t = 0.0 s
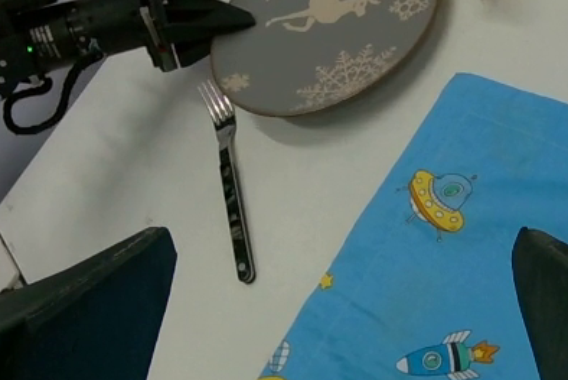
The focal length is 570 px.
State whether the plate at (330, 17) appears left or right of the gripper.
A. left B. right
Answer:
A
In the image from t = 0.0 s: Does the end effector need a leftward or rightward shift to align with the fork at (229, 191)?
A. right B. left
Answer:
B
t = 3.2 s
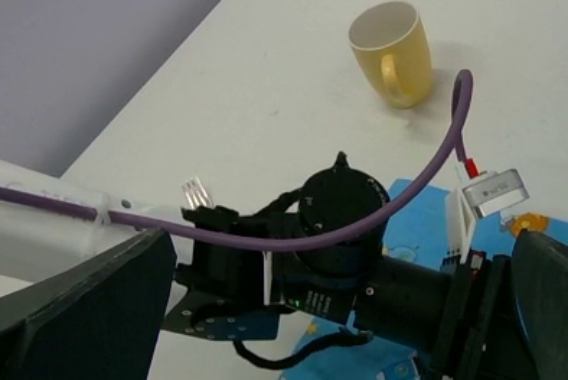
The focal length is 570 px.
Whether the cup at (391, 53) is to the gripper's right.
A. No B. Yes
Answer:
B
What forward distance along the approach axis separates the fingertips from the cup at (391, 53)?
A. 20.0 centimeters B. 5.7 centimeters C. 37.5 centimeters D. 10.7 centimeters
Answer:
C
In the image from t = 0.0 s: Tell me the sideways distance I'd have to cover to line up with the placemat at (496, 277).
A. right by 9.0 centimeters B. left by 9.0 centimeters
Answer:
A
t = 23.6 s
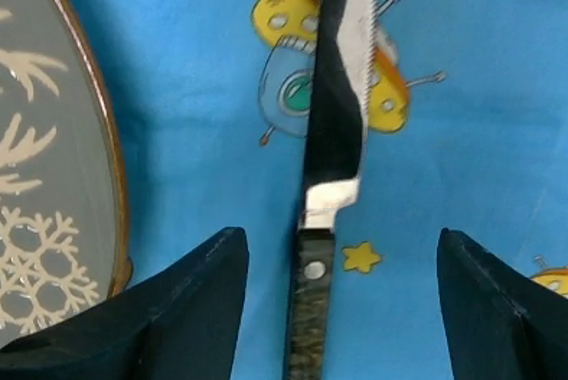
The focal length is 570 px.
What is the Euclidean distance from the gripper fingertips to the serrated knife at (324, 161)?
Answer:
2.2 centimeters
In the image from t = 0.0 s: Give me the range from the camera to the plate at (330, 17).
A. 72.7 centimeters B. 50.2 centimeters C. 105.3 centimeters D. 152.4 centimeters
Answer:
B
